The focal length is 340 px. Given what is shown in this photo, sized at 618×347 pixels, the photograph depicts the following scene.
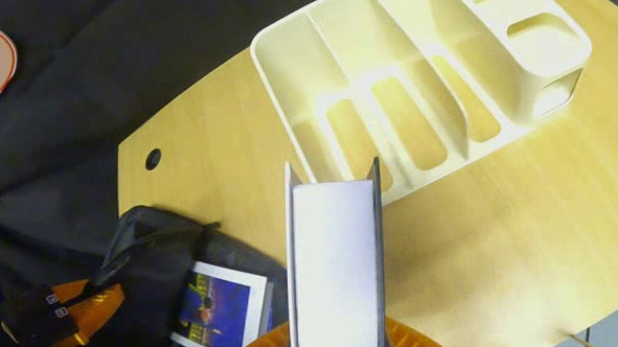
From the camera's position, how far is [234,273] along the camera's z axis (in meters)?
0.43

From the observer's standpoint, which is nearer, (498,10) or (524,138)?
(498,10)

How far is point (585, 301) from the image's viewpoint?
0.851ft

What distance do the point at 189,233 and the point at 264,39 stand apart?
317 mm

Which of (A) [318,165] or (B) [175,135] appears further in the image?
(B) [175,135]

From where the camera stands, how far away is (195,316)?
0.44m

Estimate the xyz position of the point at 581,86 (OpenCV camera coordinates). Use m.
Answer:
(0.371, -0.142, 0.337)

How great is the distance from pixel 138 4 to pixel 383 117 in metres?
0.46

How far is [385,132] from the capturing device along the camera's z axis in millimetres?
458

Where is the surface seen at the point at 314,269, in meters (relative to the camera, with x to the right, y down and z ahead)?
(0.002, 0.039, 0.118)

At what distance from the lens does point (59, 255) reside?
778 millimetres

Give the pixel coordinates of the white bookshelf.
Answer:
(429,70)

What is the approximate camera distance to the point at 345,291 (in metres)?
0.12

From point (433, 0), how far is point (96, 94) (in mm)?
674

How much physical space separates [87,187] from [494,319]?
108.3 cm

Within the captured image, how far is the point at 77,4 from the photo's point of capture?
1.279ft

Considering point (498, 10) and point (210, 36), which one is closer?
point (498, 10)

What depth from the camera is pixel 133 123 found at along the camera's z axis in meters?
0.76
